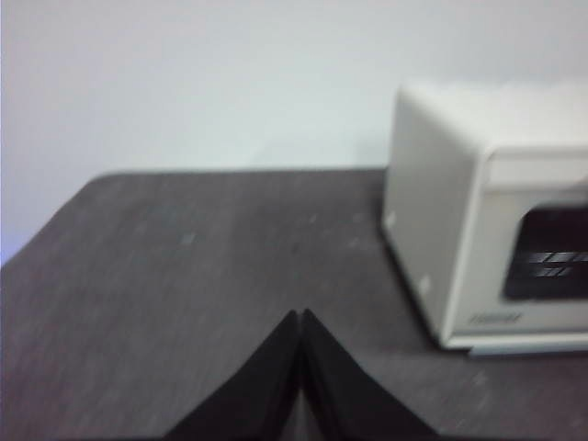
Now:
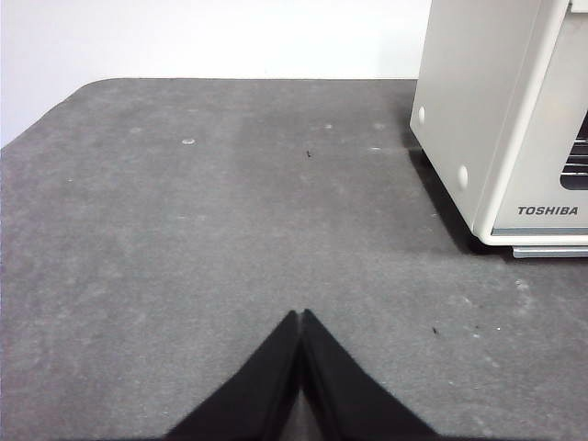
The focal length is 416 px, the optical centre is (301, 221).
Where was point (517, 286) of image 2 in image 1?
[475, 383]
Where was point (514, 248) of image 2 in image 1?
[470, 349]
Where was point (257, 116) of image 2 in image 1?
[249, 209]
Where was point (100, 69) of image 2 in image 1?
[105, 163]
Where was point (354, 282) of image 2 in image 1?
hidden
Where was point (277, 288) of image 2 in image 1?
hidden
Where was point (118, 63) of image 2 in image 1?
[122, 158]
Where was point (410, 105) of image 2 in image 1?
[383, 199]
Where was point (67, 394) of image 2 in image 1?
out of view
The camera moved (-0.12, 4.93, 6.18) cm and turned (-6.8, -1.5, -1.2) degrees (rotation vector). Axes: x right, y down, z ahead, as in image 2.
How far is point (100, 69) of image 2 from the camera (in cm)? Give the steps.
In image 1: (105, 163)
Lens distortion: small
Corrected for the turn = (105, 163) rotated by (6.8, 1.5, 1.2) degrees = (115, 109)
Shift in y = 109 − 69 = 40 px
Pixels from centre = 109 − 221 = -112 px
Depth = (focal length × move down − pixels from centre × move ahead) / shift = (416 × 4.93 − (-112) × 6.18) / 40 = (2050.88 − (-692.16)) / 40 = 2743.04 / 40 = 68.6 cm
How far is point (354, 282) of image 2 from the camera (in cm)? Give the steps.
In image 1: hidden, so can't triangulate
Estimated depth ≈ 30.3 cm
